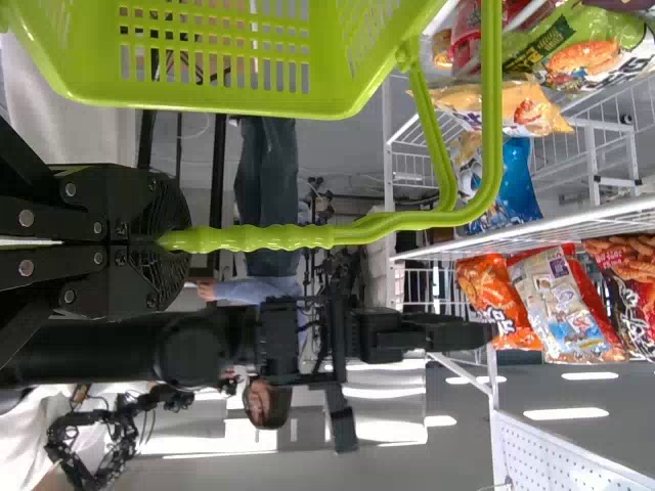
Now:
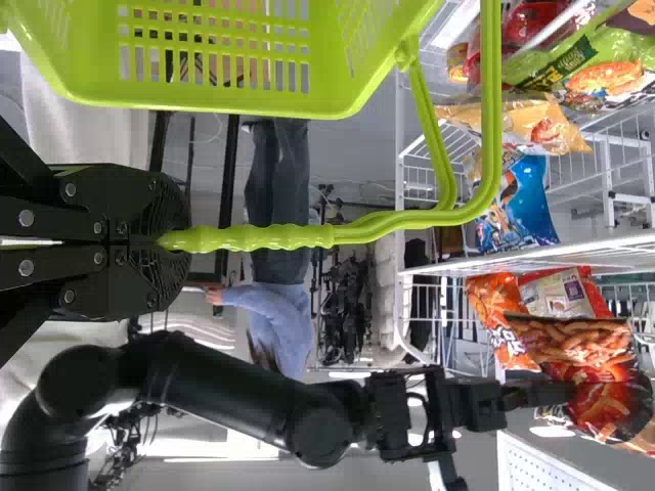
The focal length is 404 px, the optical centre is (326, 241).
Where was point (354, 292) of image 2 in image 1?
[347, 283]
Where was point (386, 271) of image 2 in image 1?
[378, 262]
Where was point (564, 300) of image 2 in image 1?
[550, 277]
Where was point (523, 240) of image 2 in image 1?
[510, 222]
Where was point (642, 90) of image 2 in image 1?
[619, 69]
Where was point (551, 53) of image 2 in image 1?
[530, 34]
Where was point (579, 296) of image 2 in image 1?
[564, 272]
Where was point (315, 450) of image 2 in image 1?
moved
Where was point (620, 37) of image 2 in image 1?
[597, 16]
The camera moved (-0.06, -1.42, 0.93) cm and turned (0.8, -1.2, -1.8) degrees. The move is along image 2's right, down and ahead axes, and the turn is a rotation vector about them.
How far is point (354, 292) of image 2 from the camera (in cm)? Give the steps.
Same point in image 1: (347, 283)
Lens distortion: small
Corrected for the turn = (347, 283) rotated by (-0.8, 1.2, 1.8) degrees = (354, 290)
Parallax in y = 290 - 292 = -2 px, too small to triangulate
Estimated depth ≈ 310.8 cm
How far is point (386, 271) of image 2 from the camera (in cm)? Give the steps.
Same point in image 1: (378, 262)
Lens distortion: small
Corrected for the turn = (378, 262) rotated by (-0.8, 1.2, 1.8) degrees = (386, 269)
Parallax in y = 269 - 271 = -2 px, too small to triangulate
Estimated depth ≈ 311.1 cm
